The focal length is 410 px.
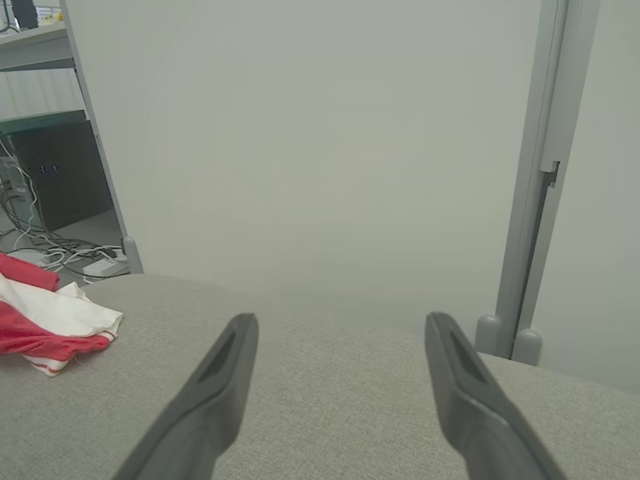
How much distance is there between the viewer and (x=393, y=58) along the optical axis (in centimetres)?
64.8

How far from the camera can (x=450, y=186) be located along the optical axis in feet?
2.169

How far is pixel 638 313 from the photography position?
55.2cm

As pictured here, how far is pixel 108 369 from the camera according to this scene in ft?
1.279

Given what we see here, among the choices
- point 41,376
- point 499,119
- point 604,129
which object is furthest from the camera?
point 499,119

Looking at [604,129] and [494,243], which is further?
[494,243]

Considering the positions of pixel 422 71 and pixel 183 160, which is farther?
pixel 183 160

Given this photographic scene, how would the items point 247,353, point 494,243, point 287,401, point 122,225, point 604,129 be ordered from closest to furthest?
point 247,353, point 287,401, point 604,129, point 494,243, point 122,225

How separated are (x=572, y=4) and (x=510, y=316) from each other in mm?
443

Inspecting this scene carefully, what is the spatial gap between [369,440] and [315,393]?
6.9cm

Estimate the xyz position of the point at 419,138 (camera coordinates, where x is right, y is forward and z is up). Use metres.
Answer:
(0.157, 0.665, 0.159)

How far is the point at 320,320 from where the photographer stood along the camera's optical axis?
48.3 centimetres

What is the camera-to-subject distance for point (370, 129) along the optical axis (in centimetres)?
70.6

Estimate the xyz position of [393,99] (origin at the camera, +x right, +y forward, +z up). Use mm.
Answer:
(115, 667, 217)

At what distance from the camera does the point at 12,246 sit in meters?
1.943

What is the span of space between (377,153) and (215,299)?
0.363m

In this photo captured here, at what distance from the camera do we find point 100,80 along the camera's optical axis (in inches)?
40.06

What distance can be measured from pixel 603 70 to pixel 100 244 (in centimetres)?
188.9

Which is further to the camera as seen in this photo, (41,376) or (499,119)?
(499,119)

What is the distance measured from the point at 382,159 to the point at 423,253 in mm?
174

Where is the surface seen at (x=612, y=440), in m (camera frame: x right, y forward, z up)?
(0.219, 0.282, -0.149)

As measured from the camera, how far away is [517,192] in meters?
0.610

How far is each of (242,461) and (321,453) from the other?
2.19 inches
